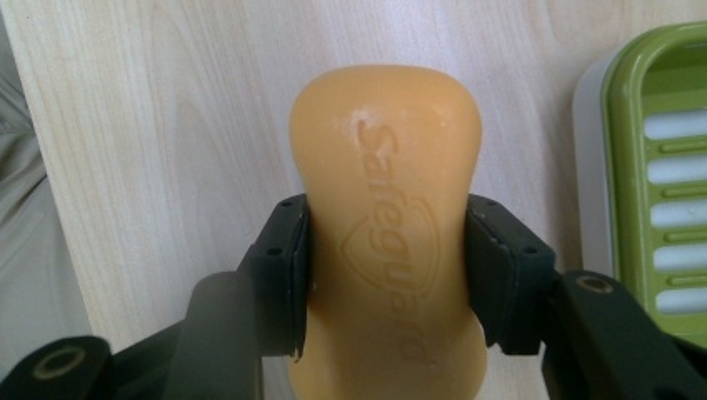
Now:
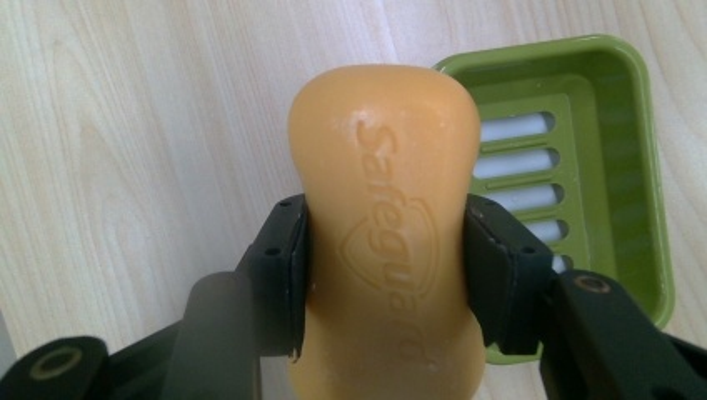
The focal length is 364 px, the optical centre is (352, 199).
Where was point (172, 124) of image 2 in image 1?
[281, 103]
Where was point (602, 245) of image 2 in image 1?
out of view
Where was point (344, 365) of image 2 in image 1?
moved
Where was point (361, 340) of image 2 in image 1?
moved
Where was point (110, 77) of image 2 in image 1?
[213, 47]
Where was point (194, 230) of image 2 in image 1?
hidden
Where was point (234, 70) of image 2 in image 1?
[357, 43]
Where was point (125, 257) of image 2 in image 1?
[221, 254]
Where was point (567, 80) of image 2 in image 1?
out of view
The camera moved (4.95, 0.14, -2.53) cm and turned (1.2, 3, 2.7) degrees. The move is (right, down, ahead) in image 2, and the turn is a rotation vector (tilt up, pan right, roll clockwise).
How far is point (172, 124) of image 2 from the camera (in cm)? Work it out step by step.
Same point in image 1: (281, 103)
Lens distortion: small
With the camera's turn undone = (281, 103) rotated by (-1.2, -3, -2.7) degrees = (257, 114)
Shift in x = 257 − 172 = 85 px
Pixels from centre = 257 − 352 = -95 px
Depth = (focal length × move right − pixels from centre × move ahead) ÷ shift = (364 × 4.95 − (-95) × (-2.53)) ÷ 85 = (1801.8 − 240.35) ÷ 85 = 1561.45 ÷ 85 = 18.4 cm
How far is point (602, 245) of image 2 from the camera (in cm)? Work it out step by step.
Same point in image 1: out of view, so can't triangulate
Estimated depth ≈ 16.7 cm
